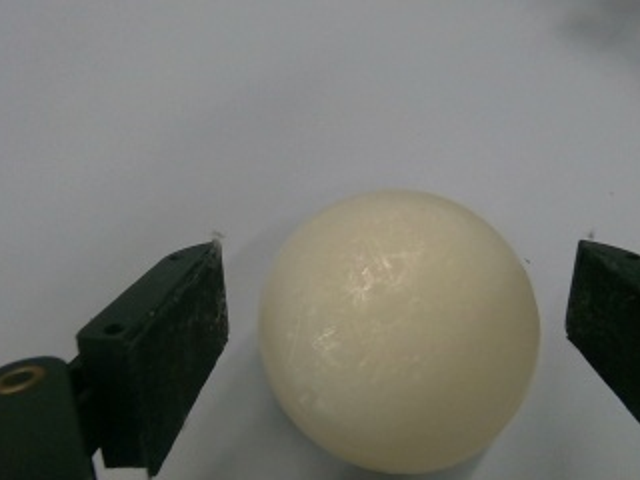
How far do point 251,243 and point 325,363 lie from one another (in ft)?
0.200

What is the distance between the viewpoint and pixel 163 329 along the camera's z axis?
0.239 ft

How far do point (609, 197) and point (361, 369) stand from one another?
4.65 inches

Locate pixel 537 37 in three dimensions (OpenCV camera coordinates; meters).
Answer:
(0.095, -0.089, 0.182)

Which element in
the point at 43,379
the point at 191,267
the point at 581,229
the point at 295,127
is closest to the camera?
the point at 43,379

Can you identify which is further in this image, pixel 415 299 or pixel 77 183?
pixel 77 183

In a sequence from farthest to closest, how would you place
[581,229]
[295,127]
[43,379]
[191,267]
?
[295,127] > [581,229] > [191,267] > [43,379]

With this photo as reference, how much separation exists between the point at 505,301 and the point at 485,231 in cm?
1.8

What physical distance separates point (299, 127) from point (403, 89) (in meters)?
0.045

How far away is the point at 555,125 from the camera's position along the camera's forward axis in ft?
0.529

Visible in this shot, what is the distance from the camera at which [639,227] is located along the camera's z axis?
0.464 feet

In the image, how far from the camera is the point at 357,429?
0.088 meters

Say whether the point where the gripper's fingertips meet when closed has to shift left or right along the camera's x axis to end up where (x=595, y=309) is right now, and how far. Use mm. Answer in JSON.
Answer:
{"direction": "right", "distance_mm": 37}

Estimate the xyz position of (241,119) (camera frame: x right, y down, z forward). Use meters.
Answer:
(-0.029, -0.045, 0.164)

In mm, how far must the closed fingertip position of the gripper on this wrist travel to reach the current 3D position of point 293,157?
64

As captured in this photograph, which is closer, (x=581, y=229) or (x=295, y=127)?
(x=581, y=229)

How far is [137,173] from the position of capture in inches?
6.10

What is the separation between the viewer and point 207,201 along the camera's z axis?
0.489ft

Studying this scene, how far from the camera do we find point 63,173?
6.13 inches

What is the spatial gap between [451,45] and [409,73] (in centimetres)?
2.6

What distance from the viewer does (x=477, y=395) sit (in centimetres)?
8.9

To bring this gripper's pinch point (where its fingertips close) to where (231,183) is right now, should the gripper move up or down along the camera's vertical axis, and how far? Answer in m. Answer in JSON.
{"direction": "up", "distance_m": 0.027}

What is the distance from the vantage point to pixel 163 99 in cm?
17.0

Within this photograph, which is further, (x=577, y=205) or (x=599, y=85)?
(x=599, y=85)

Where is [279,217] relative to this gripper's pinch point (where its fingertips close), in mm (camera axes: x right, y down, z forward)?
(-31, -15, 33)

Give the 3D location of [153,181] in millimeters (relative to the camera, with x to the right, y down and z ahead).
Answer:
(-57, -20, 153)

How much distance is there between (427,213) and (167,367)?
0.066m
